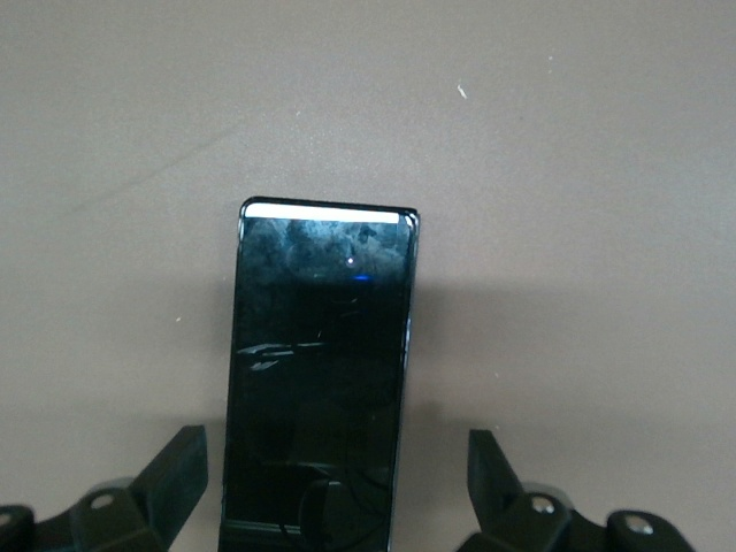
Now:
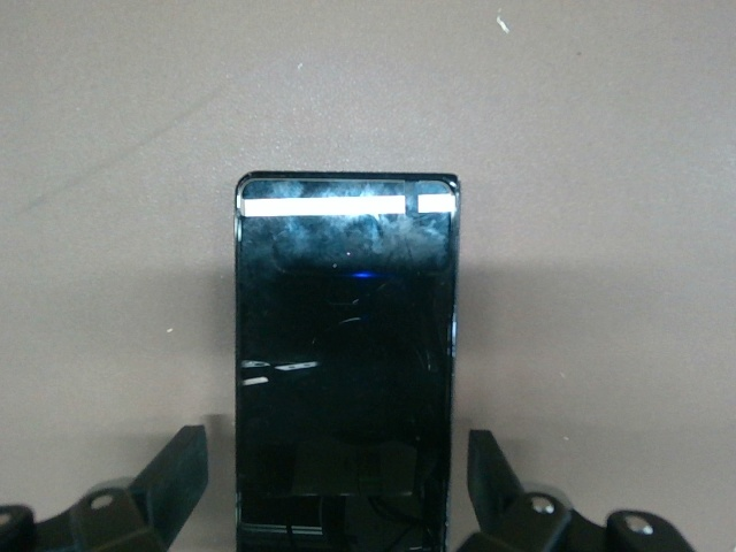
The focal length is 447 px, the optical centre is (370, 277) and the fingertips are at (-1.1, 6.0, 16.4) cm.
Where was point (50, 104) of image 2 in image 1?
[94, 130]
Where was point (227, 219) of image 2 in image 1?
[231, 231]
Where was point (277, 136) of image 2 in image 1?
[276, 168]
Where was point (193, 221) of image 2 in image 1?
[204, 232]
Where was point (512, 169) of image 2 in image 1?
[464, 206]
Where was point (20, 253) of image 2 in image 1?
[60, 249]
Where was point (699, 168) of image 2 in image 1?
[613, 214]
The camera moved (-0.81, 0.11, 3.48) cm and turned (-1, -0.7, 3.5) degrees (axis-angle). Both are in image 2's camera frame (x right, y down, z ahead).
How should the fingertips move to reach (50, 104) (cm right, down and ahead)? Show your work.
In image 1: (94, 130)
Lens distortion: small
Corrected for the turn = (94, 130) rotated by (1, 0.7, -3.5) degrees = (91, 139)
Disparity in x = 91 - 50 = 41 px
Pixels from centre = 91 - 370 = -279 px
Depth = (focal length * move right - pixels from centre * move ahead) / disparity = (447 * (-0.81) - (-279) * 3.48) / 41 = (-362.07 - (-970.92)) / 41 = 608.85 / 41 = 14.9 cm
Right of the camera ≈ -10.9 cm
Down from the camera ≈ -5.9 cm
Offset = (right, down, depth) - fingertips = (-10.9, -5.9, 14.9) - (-1.1, 6.0, 16.4) = (-9.8, -11.9, -1.5) cm
If I closed now, would that point be between the fingertips? no
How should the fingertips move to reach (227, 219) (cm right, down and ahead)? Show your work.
In image 1: (231, 231)
Lens distortion: small
Corrected for the turn = (231, 231) rotated by (1, 0.7, -3.5) degrees = (234, 232)
Disparity in y = 232 - 219 = 13 px
Pixels from centre = 232 - 277 = -45 px
Depth = (focal length * move down - pixels from centre * move ahead) / disparity = (447 * 0.11 - (-45) * 3.48) / 13 = (49.17 - (-156.6)) / 13 = 205.77 / 13 = 15.8 cm
Right of the camera = (x - centre x) * depth / focal length = (227 - 370) * 15.8 / 447 = -5.1 cm
Down from the camera = (y - centre y) * depth / focal length = (219 - 277) * 15.8 / 447 = -2.1 cm
Offset = (right, down, depth) - fingertips = (-5.1, -2.1, 15.8) - (-1.1, 6.0, 16.4) = (-4.0, -8.1, -0.6) cm
If I closed now, would that point be between the fingertips? no
